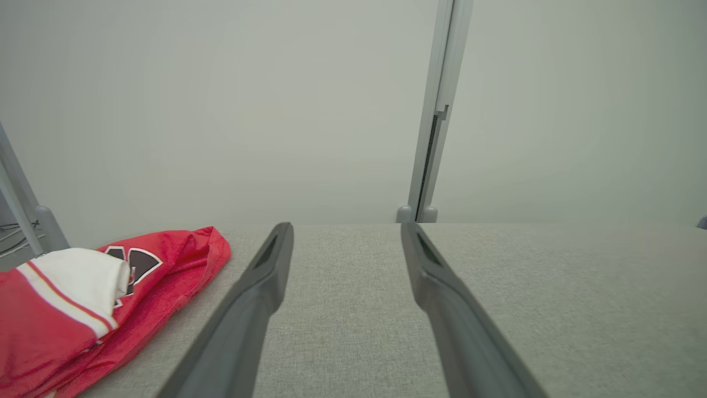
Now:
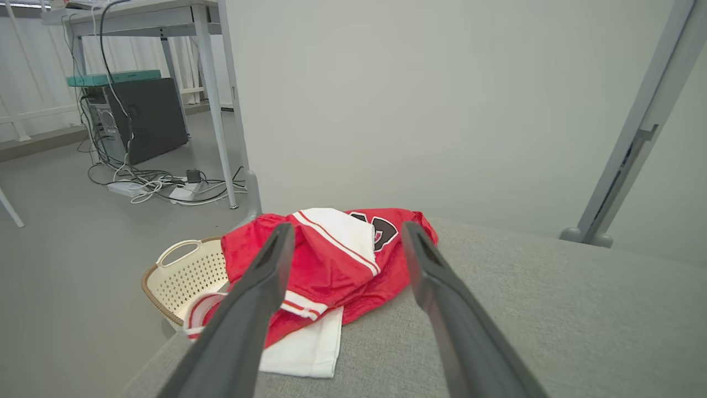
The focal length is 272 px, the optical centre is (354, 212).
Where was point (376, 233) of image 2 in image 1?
[132, 270]
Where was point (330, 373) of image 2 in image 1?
out of view
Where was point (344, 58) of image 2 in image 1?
[127, 53]
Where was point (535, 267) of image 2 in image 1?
[330, 264]
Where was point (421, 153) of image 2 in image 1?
[249, 155]
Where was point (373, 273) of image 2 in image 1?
[99, 333]
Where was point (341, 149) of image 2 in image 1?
[155, 162]
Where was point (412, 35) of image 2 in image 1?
[203, 24]
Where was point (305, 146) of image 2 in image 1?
[106, 165]
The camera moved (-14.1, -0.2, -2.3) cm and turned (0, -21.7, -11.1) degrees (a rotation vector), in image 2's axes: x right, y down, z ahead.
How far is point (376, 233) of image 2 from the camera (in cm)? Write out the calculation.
Same point in image 1: (132, 270)
Lens distortion: too large to triangulate
Estimated depth: about 33.5 cm
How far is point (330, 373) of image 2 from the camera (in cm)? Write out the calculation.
Same point in image 1: out of view, so can't triangulate
Estimated depth: about 21.0 cm
